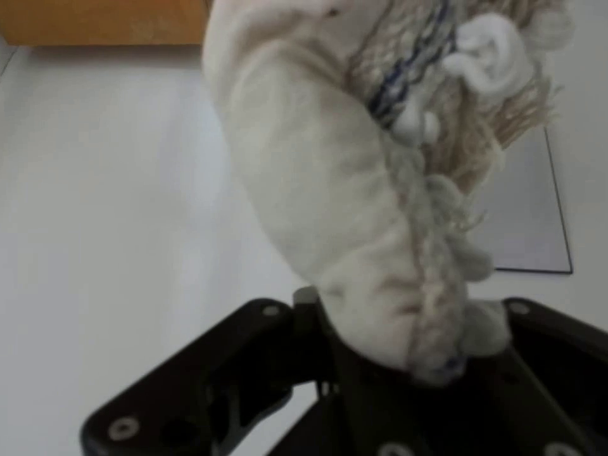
Which one is closer to the lens, the spot at (102, 86) or the spot at (85, 277), in this image? Tell me briefly.
The spot at (85, 277), I think.
Under 50 cm from the camera, the spot at (61, 82)? Reply YES or NO.
NO
What's the camera's distance to the spot at (4, 102)? Tell me briefly.
Maybe 103.3 cm.
Estimate how far from the lens the spot at (595, 184) is. Tell me briefly.
Depth: 92.9 cm.
